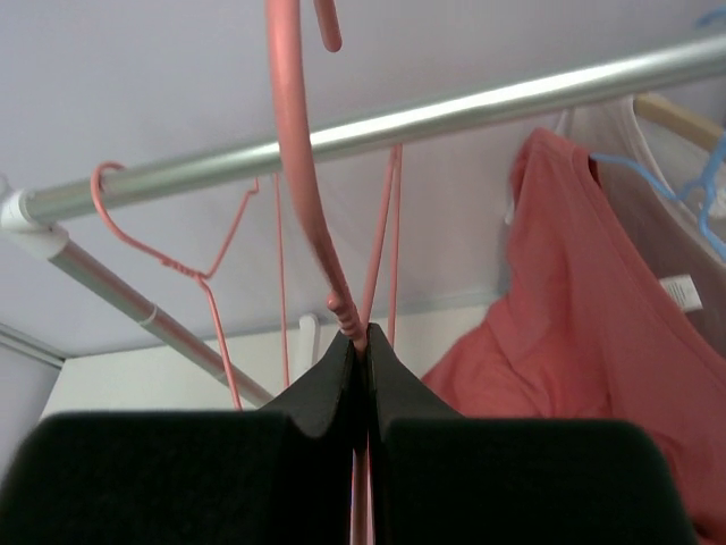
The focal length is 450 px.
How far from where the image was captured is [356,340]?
12.4 centimetres

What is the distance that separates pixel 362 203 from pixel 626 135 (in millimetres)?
292

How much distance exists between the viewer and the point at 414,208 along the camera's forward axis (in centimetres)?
55.1

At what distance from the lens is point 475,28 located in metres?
0.368

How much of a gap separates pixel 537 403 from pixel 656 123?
1.207 feet

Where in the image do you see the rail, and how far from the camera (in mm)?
(477, 108), 185 mm

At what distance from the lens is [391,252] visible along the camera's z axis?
2.022 ft

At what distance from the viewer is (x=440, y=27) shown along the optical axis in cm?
36.8

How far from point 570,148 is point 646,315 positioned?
138 mm

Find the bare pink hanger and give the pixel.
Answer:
(297,159)

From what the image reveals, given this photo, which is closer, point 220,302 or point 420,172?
point 420,172

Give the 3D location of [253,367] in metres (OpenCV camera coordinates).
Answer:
(-0.202, 0.162, 0.782)

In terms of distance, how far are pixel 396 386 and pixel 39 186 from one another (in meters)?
0.606

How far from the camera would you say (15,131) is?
462 millimetres

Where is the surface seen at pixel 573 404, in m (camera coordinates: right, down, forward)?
(0.245, 0.154, 0.526)

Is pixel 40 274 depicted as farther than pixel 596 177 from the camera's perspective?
Yes

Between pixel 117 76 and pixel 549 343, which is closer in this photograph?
pixel 117 76

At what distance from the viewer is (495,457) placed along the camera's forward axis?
1.27 inches

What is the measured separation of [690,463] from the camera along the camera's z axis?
0.356m
